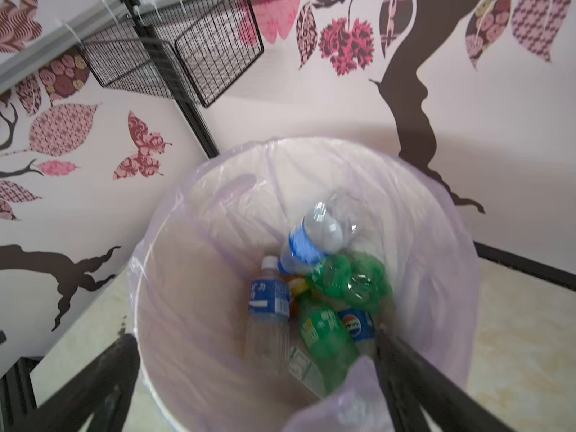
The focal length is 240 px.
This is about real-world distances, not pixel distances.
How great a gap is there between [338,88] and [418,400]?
0.428m

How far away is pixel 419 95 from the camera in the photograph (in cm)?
37.1

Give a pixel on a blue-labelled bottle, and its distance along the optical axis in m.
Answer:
[312, 239], 0.367 m

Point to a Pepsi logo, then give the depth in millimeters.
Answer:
(353,326), 371 millimeters

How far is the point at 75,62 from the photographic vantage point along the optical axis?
0.446m

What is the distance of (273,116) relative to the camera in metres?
0.544

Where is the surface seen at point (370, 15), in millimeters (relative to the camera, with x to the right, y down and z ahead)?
(105, -244, 321)

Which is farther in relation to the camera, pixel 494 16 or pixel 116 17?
pixel 116 17

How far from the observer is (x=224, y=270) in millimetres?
346

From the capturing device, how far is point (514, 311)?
41.0cm

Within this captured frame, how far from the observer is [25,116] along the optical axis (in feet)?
1.342

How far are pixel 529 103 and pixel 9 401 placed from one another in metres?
1.047

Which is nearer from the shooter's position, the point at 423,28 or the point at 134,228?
the point at 423,28

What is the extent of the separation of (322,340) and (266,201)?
7.65 inches

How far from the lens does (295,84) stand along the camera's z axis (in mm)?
456

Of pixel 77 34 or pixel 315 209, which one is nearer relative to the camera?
pixel 315 209

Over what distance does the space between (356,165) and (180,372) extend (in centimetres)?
23.6

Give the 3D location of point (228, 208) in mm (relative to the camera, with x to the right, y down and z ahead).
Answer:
(-83, -10, 319)

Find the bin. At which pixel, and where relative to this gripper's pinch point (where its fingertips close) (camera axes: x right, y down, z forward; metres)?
[196, 231], offset (-0.100, -0.028, 0.191)

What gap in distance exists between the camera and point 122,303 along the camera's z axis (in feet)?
1.829
